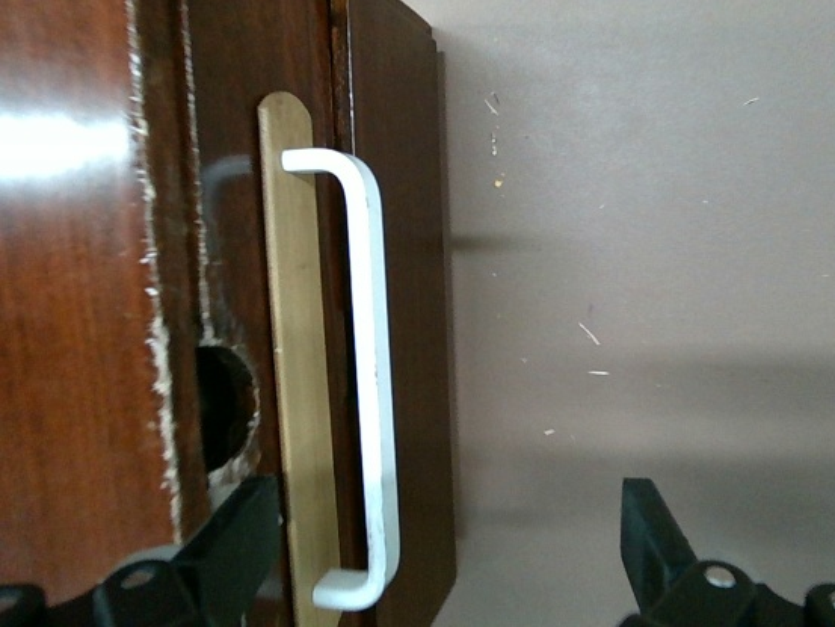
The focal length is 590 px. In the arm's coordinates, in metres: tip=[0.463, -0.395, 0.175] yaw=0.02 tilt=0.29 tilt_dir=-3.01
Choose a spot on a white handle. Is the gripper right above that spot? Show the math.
White handle: pixel (351, 589)
Spot straight below the gripper: (562, 340)
Offset right in the image: about -0.048 m
Offset up in the image: about -0.055 m
Image right, in the arm's axes = (cos(yaw), sin(yaw)) = (cos(0.02), sin(0.02)) = (1.000, 0.020)
Image up, in the arm's axes = (-sin(yaw), cos(yaw)) = (-0.020, 1.000)
Move = offset right * image right + offset up * image up = -0.048 * (1.000, 0.020) + (-0.055) * (-0.020, 1.000) = (-0.047, -0.056) m
Target = tip + move = (0.463, -0.395) + (-0.047, -0.056) = (0.416, -0.451) m
Distance to move = sqrt((-0.047)^2 + (-0.056)^2) = 0.073 m
Lined up (within 0.02 m)? 0.073 >= 0.02, so no
